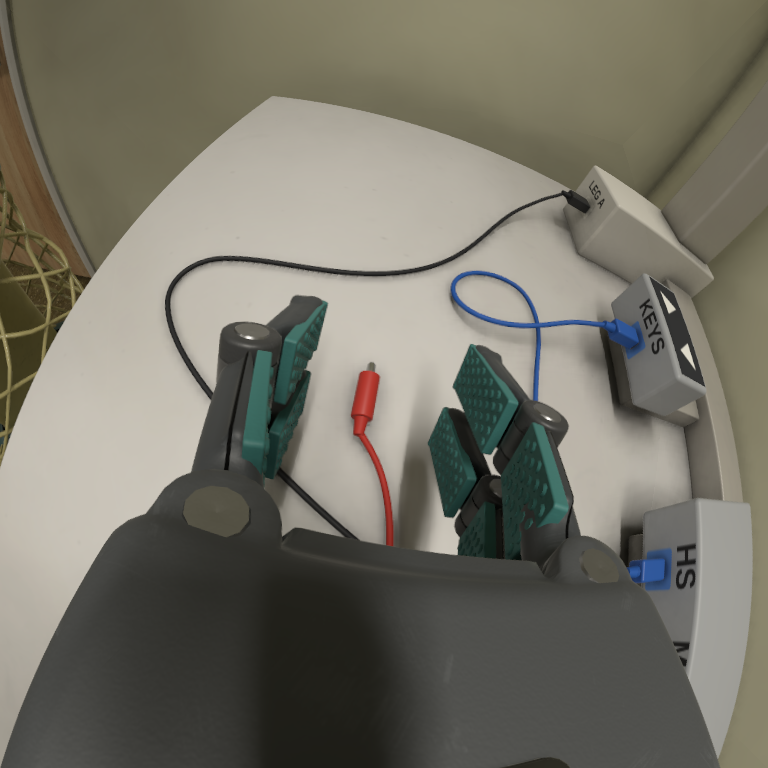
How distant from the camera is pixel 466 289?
27.5 centimetres

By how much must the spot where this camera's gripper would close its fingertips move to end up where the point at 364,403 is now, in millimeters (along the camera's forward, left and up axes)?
(69, 10, -6)

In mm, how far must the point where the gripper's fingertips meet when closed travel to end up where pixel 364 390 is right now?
73

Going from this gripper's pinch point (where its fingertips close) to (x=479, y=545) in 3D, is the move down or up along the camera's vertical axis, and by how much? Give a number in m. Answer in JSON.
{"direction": "down", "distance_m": 0.038}

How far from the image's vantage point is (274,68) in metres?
0.424

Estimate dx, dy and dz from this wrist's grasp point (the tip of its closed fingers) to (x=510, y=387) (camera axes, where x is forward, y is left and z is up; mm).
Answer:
(-23, -40, 4)

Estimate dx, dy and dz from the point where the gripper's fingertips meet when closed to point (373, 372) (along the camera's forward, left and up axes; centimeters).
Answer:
(7.9, 0.6, 1.2)

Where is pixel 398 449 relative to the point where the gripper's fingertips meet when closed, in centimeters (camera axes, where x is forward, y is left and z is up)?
(7.5, -0.9, -3.3)

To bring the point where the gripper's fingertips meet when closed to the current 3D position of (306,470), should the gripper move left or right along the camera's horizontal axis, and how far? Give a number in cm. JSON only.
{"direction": "left", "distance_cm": 4.2}

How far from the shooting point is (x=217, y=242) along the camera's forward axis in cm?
24.0

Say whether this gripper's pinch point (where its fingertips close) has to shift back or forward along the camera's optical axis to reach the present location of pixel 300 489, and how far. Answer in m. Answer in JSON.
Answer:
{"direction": "forward", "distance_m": 0.049}

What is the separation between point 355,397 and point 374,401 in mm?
11

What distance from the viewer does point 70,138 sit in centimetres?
48.8

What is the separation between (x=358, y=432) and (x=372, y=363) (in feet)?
0.148

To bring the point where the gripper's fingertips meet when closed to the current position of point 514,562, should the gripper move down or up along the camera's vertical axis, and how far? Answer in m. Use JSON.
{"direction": "down", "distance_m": 0.022}

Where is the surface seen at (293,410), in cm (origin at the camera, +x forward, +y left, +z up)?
(11.8, 3.1, -0.9)

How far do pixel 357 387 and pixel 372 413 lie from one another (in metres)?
0.018

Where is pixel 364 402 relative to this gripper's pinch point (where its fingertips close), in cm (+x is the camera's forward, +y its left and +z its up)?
(6.9, 1.0, -0.5)

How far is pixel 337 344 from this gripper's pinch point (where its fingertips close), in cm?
10.5

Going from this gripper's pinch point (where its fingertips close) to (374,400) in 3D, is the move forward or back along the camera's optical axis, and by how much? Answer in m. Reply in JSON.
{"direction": "forward", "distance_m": 0.073}
